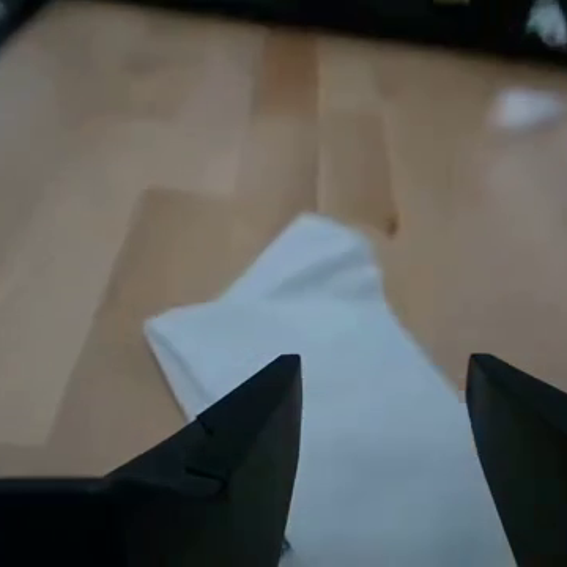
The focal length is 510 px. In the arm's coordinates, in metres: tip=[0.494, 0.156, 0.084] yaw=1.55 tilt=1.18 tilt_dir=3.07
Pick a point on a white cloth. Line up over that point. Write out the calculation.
White cloth: pixel (348, 392)
Spot straight below the gripper: (330, 532)
Offset right in the picture: about 0.005 m
Offset up in the picture: about 0.050 m
Picture right, in the arm's axes = (cos(yaw), sin(yaw)) = (cos(1.55), sin(1.55)) = (0.021, 1.000)
Picture up, in the arm's axes = (-sin(yaw), cos(yaw)) = (-1.000, 0.021)
Move = offset right * picture right + offset up * picture up = 0.005 * (0.021, 1.000) + 0.050 * (-1.000, 0.021) = (-0.050, 0.006) m
Goal = tip + move = (0.494, 0.156) + (-0.050, 0.006) = (0.444, 0.162) m
Length of the move = sqrt((-0.050)^2 + 0.006^2) = 0.050 m
Lined up already (within 0.02 m)? 0.050 >= 0.02, so no
